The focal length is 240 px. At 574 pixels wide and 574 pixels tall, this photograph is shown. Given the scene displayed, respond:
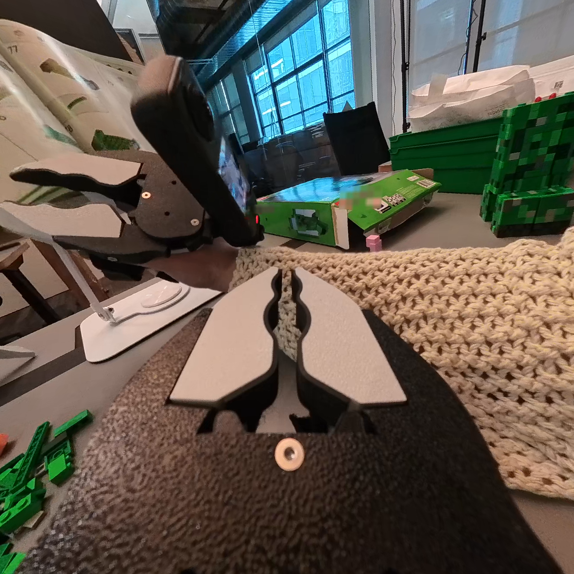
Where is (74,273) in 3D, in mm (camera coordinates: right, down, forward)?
(-266, -16, 301)

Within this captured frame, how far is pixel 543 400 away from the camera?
11.4cm

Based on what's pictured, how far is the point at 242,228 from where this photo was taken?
0.19m

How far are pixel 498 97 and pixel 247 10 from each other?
16.984 feet

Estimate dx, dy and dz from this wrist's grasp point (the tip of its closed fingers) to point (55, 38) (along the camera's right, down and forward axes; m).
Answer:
(-0.272, -0.283, 0.139)

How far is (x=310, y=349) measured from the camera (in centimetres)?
7.8

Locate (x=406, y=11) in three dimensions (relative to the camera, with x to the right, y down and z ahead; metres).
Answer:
(1.553, -3.576, 3.123)

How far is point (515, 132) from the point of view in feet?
0.94

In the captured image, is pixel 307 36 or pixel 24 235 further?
pixel 307 36

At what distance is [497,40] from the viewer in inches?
107.93

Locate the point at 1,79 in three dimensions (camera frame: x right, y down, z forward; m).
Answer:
(-0.257, -0.186, 0.217)

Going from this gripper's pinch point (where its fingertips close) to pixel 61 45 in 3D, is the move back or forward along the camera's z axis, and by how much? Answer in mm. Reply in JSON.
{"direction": "forward", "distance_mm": 132}

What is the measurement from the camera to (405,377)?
70 mm

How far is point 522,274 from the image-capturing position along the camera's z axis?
0.401ft

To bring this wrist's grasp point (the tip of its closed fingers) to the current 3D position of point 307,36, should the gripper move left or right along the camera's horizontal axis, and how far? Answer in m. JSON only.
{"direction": "right", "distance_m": 0.356}

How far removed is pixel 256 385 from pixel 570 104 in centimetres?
43.5

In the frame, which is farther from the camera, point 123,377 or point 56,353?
point 56,353

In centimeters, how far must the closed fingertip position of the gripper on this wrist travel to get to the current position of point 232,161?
9.1

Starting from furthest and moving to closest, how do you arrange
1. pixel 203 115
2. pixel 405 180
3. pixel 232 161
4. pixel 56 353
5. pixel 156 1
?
pixel 156 1
pixel 405 180
pixel 56 353
pixel 232 161
pixel 203 115

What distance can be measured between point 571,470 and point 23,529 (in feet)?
0.99

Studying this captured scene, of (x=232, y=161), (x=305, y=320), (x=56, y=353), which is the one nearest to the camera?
(x=305, y=320)

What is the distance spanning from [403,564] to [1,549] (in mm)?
237

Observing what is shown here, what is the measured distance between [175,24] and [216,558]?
566.7 cm

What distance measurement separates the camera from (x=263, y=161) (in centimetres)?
377.0

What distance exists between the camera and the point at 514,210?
301 millimetres

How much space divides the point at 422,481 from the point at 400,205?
414 mm

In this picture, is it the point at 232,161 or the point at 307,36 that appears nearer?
the point at 232,161
